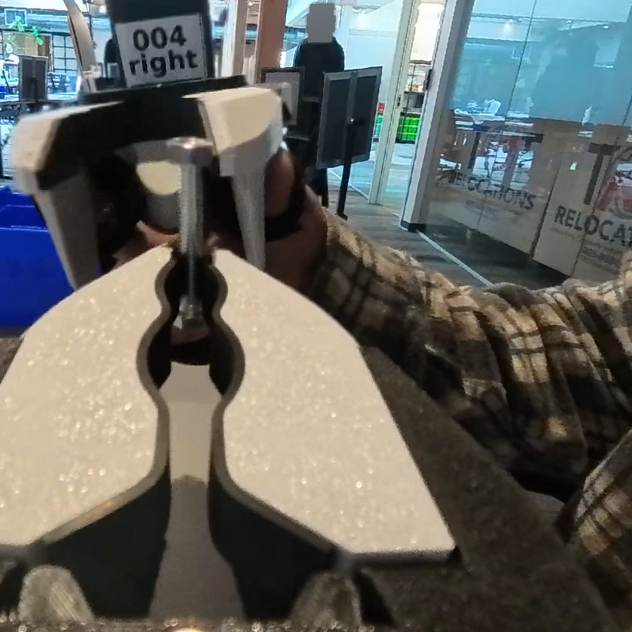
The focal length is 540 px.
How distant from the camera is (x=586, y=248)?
10.251 feet

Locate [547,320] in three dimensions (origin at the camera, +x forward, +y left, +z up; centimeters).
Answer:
(35.2, -12.6, -0.1)

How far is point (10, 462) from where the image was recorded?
0.066m

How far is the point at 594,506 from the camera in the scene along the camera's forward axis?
13.79 inches

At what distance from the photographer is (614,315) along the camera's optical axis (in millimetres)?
361

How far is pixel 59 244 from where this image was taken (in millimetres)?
151

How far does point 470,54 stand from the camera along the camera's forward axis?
13.621 feet

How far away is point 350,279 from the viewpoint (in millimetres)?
290

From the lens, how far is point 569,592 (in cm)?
6.9

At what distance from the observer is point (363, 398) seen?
0.291ft

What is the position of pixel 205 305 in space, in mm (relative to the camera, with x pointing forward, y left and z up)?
(122, 27, 3)

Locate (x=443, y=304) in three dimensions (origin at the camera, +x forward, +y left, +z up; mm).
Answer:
(336, -67, 8)
